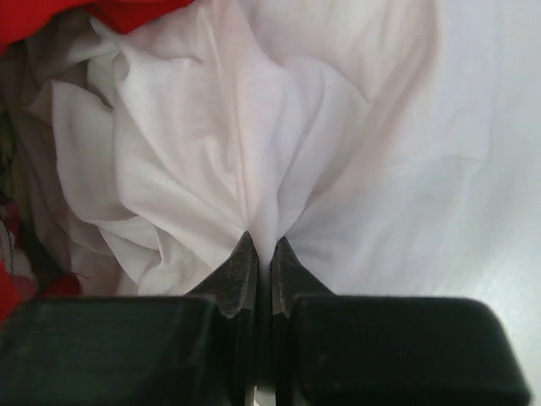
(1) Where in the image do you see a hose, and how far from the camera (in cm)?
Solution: Not in this picture.
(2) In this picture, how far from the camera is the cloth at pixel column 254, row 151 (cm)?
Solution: Around 13.8 cm.
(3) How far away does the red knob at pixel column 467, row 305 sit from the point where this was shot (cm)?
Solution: Not visible.
